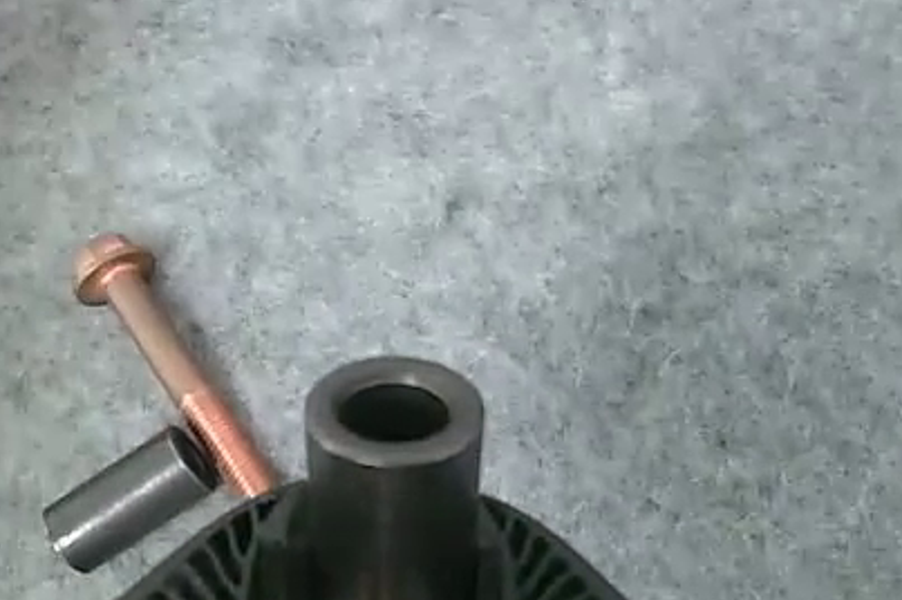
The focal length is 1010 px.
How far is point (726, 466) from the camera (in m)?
0.216
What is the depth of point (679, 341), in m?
0.225
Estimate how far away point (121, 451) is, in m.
0.241
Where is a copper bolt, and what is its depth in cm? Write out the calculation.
Position in the image: (113, 267)
Edges: (87, 243), (274, 472)
Apparent size = sqrt((274 - 87)^2 + (472 - 243)^2) = 296 px
Actual size ≈ 7.1 cm
Depth = focal length * actual size / apparent size = 1010 * 7.1 / 296 = 24.2 cm
